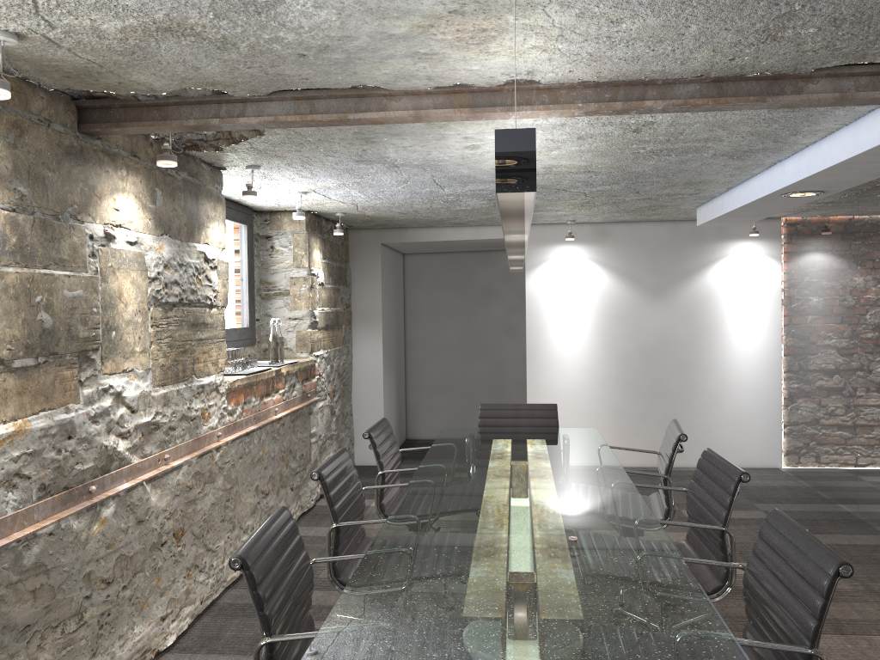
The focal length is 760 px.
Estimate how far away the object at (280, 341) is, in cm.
502.3
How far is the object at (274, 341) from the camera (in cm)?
493.1
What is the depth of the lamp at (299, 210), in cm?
469.3
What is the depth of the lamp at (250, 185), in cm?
382.7
